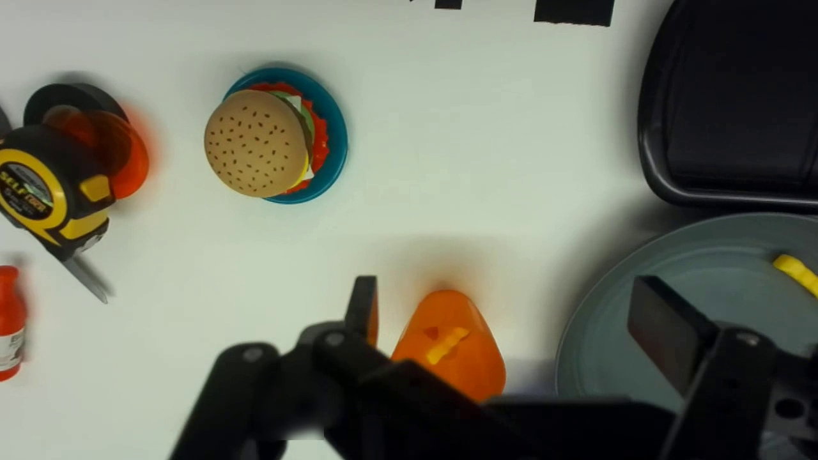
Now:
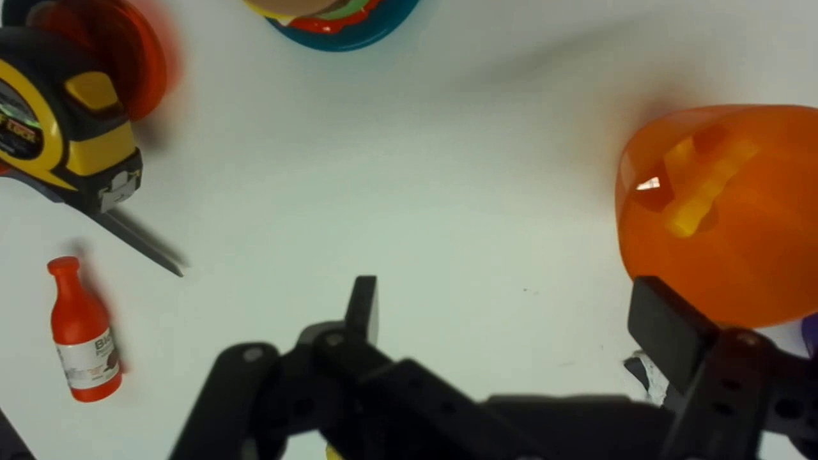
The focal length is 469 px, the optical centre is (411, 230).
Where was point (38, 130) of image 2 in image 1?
[50, 207]
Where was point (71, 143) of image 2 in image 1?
[71, 219]
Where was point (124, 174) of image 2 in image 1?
[95, 236]
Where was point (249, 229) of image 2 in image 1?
[171, 283]
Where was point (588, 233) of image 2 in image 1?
[395, 341]
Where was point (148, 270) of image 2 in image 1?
[77, 291]
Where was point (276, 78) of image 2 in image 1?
[222, 198]
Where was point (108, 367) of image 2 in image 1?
[15, 357]
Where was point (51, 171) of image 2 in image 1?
[45, 230]
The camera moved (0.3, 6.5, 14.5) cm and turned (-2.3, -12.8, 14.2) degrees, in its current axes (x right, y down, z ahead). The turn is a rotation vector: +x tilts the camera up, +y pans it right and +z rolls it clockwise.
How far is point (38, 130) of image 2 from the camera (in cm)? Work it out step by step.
In image 1: (50, 207)
Lens distortion: small
With the camera's turn undone = (50, 207) rotated by (2.3, 12.8, -14.2) degrees = (196, 258)
Shift in x = 196 - 38 = 158 px
Pixels from centre = 196 - 411 = -215 px
Depth = (focal length · move right - pixels from centre · move ahead) / shift = (469 · 0.3 - (-215) · 14.5) / 158 = (140.7 - (-3117.5)) / 158 = 3258.2 / 158 = 20.6 cm
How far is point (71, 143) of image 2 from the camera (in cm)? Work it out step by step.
In image 1: (71, 219)
Lens distortion: small
With the camera's turn undone = (71, 219) rotated by (2.3, 12.8, -14.2) degrees = (214, 264)
Shift in x = 214 - 71 = 143 px
Pixels from centre = 214 - 411 = -197 px
Depth = (focal length · move right - pixels from centre · move ahead) / shift = (469 · 0.3 - (-197) · 14.5) / 143 = (140.7 - (-2856.5)) / 143 = 2997.2 / 143 = 21.0 cm
